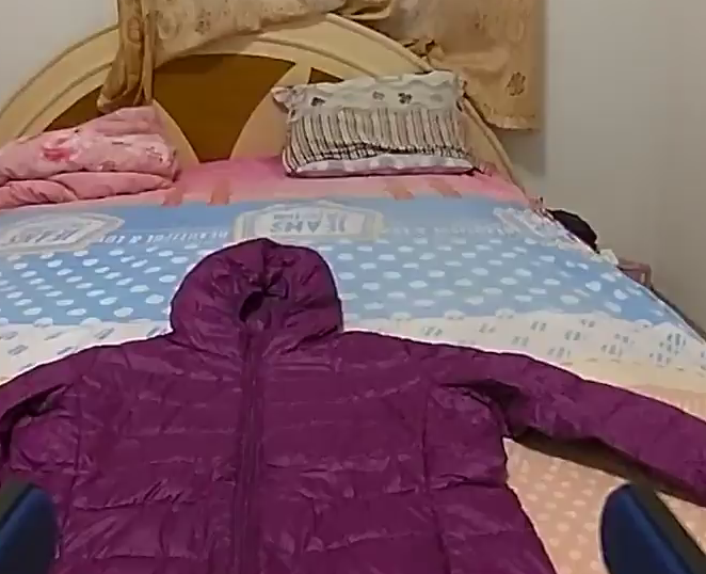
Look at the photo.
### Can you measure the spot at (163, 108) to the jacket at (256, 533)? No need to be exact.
about 1832 mm

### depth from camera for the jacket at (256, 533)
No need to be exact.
about 415 mm

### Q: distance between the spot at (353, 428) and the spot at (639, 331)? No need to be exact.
about 483 mm

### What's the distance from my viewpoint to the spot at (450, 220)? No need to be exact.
about 1345 mm

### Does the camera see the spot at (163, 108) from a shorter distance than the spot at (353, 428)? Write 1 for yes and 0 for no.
0

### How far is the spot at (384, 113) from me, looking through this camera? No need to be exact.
about 1883 mm

